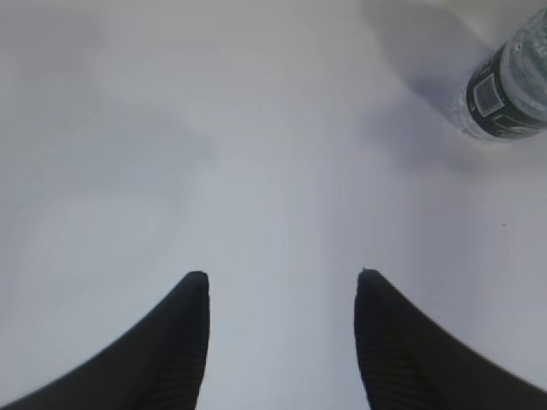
### What's the left-right and up-down distance between where the gripper is pointing and the bottle at pixel 502,102, in m?
0.129 m to the right; 0.033 m up.

